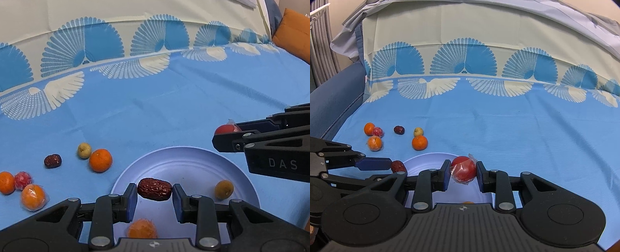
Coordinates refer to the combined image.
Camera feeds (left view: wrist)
* **farther target (the cloth at x=161, y=106, the surface at x=249, y=87):** The surface at x=249, y=87.
* **viewer distance to the wrinkled brown date at x=154, y=189:** 6 inches.
* **distance camera to the dark date at x=52, y=161:** 11 inches.
* **the surface at x=265, y=105 camera range:** 16 inches.
* **the pale blue plate at x=185, y=165 → the surface at x=110, y=62 length:** 17 inches.
* **lens-to-small yellowish fruit at x=224, y=189 distance:** 9 inches.
